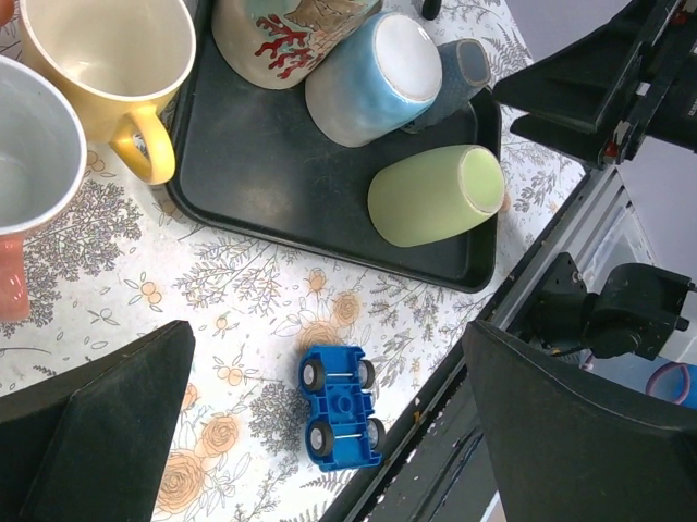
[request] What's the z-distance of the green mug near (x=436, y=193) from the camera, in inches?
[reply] 14.8 inches
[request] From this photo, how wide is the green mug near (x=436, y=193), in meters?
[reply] 0.074 meters
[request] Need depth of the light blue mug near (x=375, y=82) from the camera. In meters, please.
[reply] 0.351 meters
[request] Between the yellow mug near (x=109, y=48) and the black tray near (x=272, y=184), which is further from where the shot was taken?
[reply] the black tray
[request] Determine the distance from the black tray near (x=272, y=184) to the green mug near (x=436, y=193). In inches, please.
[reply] 5.2 inches
